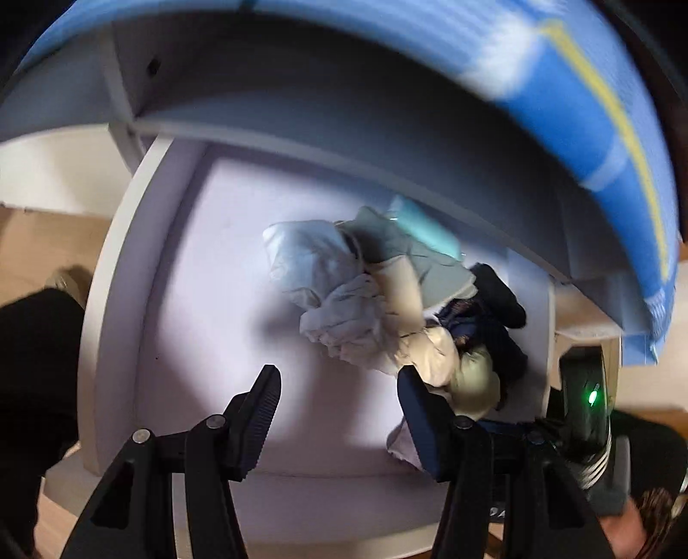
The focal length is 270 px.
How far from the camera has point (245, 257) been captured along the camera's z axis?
0.234 m

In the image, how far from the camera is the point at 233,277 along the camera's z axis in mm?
228

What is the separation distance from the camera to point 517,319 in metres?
0.262

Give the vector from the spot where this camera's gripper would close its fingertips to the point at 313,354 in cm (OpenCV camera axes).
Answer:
(-2.4, 1.9, 11.2)

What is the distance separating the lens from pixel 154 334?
0.190 metres

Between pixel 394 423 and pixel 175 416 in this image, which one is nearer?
pixel 175 416

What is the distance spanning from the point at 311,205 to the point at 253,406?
22.2 cm

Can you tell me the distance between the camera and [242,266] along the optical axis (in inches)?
9.13

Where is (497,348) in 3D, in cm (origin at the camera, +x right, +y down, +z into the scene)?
(16.7, 5.5, 24.1)

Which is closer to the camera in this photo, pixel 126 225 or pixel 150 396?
pixel 126 225

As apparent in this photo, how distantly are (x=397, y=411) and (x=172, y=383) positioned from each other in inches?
8.93

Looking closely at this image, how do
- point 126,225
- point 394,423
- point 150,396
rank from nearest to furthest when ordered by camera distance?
point 126,225
point 150,396
point 394,423

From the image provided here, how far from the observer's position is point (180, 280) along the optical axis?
206 mm

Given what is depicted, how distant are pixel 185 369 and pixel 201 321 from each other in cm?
4.6

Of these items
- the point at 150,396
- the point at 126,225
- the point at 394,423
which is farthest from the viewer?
the point at 394,423

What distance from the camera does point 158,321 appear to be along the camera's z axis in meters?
0.193

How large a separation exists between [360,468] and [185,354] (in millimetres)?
210

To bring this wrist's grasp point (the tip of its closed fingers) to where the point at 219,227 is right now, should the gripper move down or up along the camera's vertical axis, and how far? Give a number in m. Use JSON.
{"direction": "up", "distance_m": 0.100}

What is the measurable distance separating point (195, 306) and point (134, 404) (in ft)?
0.369

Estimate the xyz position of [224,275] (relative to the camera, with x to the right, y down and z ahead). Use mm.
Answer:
(-105, -19, 225)

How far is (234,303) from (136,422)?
0.153 meters

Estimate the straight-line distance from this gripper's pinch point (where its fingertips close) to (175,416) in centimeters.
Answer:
17.2

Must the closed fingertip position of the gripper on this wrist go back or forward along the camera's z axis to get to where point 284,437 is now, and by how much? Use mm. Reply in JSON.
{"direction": "forward", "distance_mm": 88}

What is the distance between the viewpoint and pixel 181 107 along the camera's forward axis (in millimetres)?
115

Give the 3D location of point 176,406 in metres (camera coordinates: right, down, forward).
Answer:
(-0.145, 0.098, 0.187)

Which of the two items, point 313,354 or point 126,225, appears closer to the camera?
point 126,225

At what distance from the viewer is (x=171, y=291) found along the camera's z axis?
201 mm
